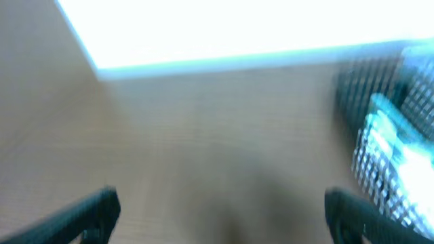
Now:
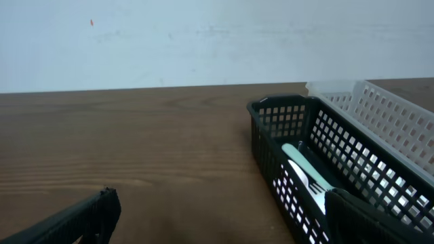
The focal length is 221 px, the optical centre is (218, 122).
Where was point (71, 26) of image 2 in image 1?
out of view
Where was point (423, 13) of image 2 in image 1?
out of view
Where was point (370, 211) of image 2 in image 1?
on the gripper
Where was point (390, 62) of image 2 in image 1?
out of view
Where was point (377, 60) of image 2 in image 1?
out of view
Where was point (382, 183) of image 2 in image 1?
out of view
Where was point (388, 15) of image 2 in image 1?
out of view
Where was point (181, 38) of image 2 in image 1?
out of view
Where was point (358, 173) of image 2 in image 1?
out of view
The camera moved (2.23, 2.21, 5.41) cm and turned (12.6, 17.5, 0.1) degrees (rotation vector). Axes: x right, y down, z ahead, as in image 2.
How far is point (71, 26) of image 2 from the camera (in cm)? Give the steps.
In image 1: out of view, so can't triangulate
Depth by eye ≈ 49.7 cm
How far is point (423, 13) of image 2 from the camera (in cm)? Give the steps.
In image 1: out of view, so can't triangulate
Depth by eye ≈ 57.3 cm
